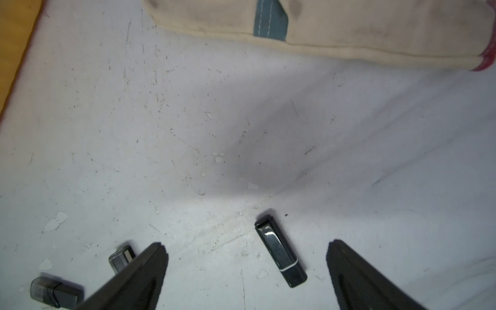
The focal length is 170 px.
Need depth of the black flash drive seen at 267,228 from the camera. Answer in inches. Around 5.5 in.
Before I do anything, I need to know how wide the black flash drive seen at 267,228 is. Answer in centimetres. I'd say 1.6 cm.
